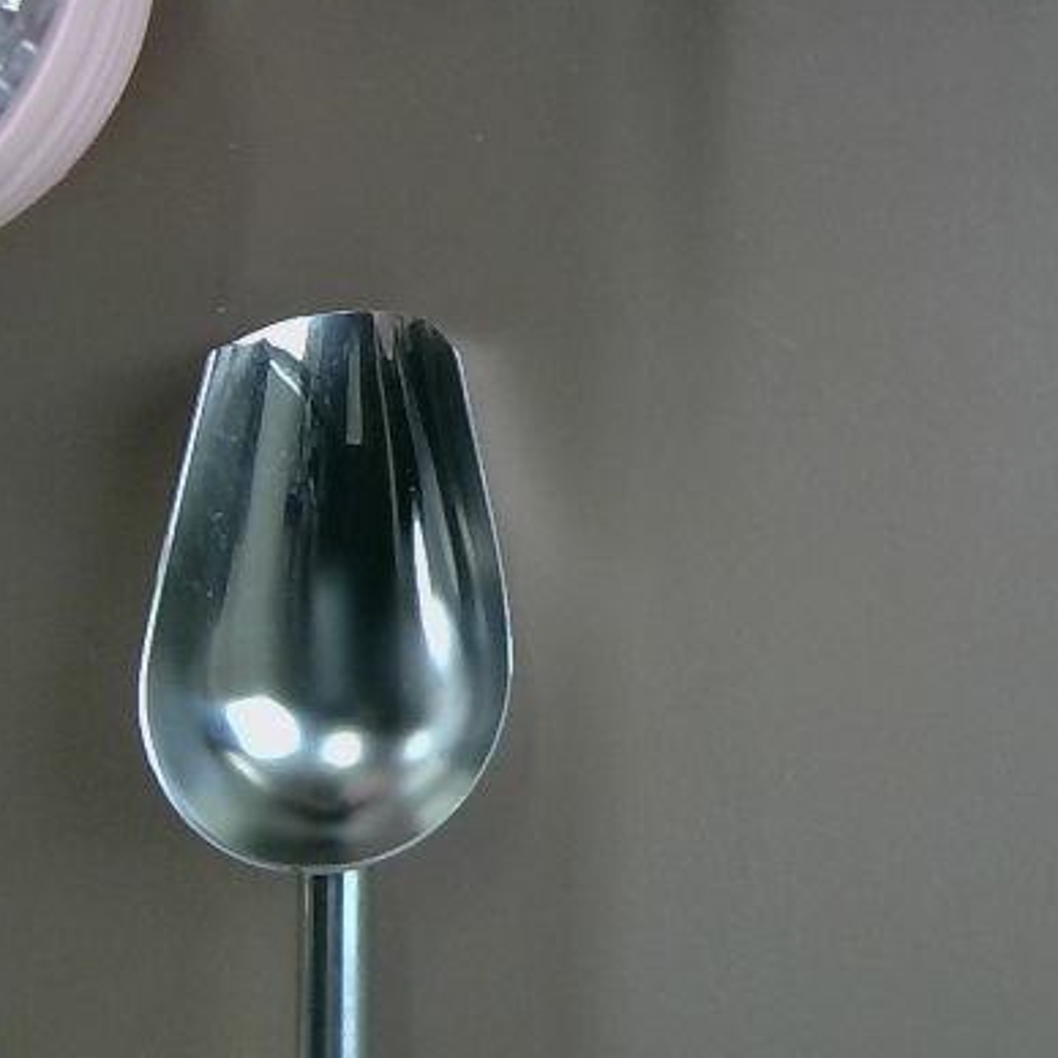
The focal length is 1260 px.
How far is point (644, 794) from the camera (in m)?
0.36
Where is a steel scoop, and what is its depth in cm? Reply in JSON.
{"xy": [328, 598], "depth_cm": 33.6}
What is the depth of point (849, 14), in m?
0.35
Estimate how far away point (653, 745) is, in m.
0.36
